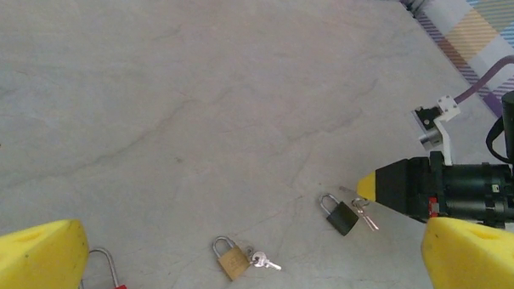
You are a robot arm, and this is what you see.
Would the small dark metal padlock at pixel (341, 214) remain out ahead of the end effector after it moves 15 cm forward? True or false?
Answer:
true
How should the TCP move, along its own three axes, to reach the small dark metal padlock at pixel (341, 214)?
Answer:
right 10.6 cm, down 20.8 cm and forward 23.0 cm
